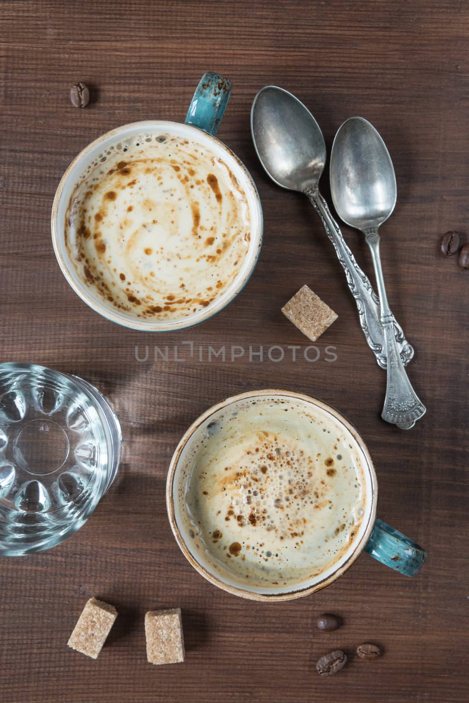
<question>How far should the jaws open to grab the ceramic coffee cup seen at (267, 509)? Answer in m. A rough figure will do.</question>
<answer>Around 0.09 metres across.</answer>
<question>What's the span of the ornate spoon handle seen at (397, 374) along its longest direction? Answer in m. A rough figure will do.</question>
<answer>About 0.09 metres.</answer>
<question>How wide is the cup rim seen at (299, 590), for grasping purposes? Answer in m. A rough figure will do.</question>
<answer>Probably around 0.08 metres.</answer>
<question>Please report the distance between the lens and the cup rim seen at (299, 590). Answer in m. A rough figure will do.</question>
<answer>Estimated at 0.28 metres.</answer>
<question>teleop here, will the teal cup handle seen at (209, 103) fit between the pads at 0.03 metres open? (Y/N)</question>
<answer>Y.</answer>
